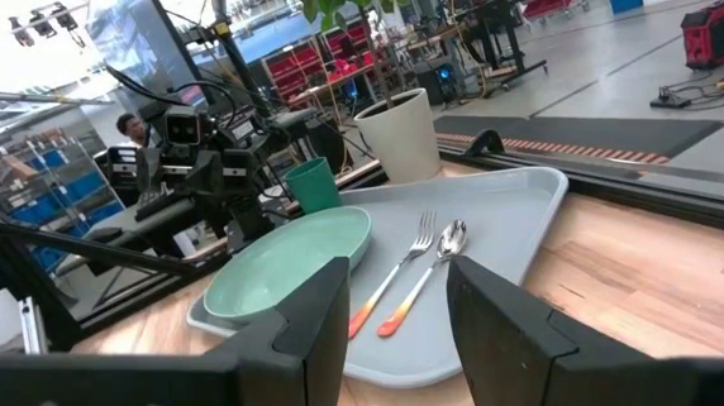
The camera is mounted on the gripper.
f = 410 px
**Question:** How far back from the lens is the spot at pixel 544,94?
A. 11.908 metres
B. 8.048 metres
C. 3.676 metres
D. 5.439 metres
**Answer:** C

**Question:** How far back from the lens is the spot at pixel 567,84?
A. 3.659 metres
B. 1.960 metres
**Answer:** A

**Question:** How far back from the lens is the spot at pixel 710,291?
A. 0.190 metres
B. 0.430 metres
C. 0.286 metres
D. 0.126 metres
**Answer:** C

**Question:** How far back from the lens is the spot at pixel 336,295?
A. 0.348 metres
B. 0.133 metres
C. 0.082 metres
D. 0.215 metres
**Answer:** C

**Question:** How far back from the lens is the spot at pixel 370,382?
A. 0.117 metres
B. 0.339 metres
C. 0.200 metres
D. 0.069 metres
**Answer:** B

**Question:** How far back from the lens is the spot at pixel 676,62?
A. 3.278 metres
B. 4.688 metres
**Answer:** A

